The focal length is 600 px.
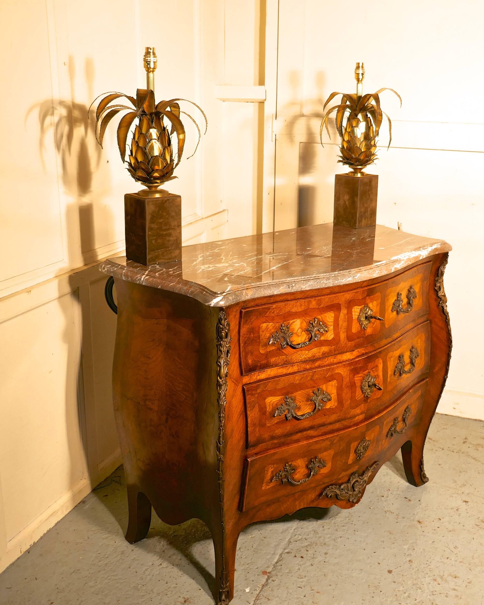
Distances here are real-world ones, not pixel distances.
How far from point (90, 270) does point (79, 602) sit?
1047 mm

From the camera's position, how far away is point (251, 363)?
1651 mm

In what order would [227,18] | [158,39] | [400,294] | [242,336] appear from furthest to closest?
[227,18] > [158,39] > [400,294] > [242,336]

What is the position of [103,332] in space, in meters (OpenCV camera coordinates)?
(-0.51, 0.11, 2.23)

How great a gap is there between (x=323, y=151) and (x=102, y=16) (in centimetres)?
121

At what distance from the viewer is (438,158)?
2.71 m

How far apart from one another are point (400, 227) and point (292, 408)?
3.72ft

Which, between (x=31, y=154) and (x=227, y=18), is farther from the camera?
(x=227, y=18)

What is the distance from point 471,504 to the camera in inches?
89.2

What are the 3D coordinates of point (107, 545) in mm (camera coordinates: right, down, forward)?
(-449, 810, 2005)

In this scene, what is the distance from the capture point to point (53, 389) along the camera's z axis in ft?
6.60

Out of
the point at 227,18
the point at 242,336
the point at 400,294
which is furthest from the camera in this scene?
the point at 227,18

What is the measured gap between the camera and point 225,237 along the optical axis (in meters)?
3.11

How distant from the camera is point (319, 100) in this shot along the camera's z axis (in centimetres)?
282

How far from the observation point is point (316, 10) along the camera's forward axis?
2.71 meters

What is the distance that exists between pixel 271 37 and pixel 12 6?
1.39m

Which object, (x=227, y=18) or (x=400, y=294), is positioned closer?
(x=400, y=294)

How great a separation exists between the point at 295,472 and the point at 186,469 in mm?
331

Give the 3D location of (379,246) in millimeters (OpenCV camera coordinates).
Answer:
(463, -189, 2034)

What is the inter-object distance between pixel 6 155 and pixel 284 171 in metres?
1.51

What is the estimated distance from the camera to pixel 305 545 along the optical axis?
80.4 inches

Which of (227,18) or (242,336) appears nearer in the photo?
(242,336)

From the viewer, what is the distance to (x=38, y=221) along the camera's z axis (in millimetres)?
1854
